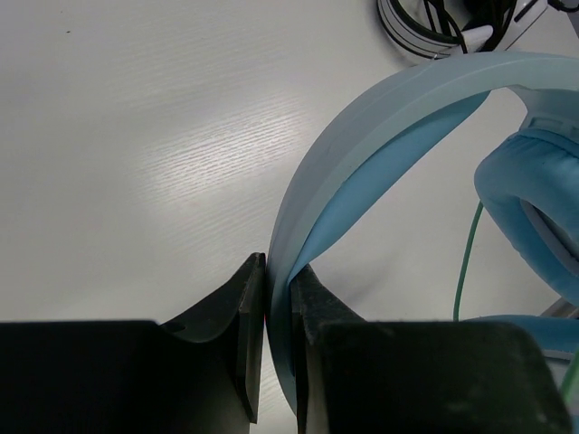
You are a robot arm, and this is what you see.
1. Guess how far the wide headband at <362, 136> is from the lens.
Approx. 10.7 centimeters.
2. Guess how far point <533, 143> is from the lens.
Approx. 14.8 centimeters.
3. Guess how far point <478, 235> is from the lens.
Approx. 40.3 centimeters.
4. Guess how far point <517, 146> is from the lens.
Approx. 15.3 centimeters.
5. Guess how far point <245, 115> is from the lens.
Approx. 33.1 centimeters.
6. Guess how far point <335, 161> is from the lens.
Approx. 11.0 centimeters.
